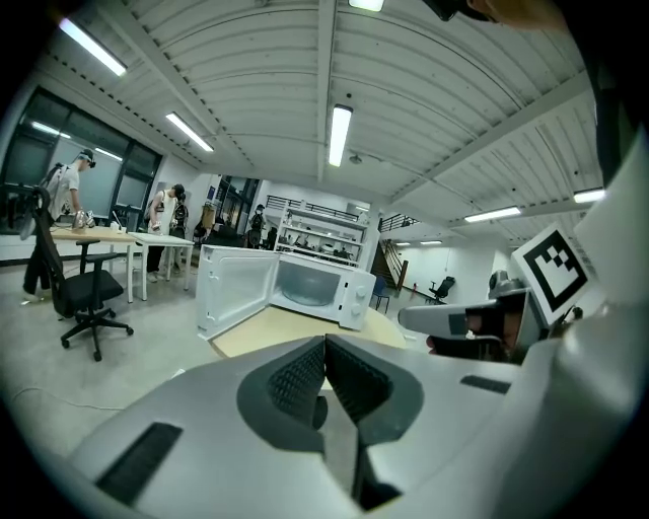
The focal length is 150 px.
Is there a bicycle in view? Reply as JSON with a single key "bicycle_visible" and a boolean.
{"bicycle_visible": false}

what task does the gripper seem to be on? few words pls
opening or closing a microwave

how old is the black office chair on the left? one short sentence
Can't tell the chair's age from a photo.

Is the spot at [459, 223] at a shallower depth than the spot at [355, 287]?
no

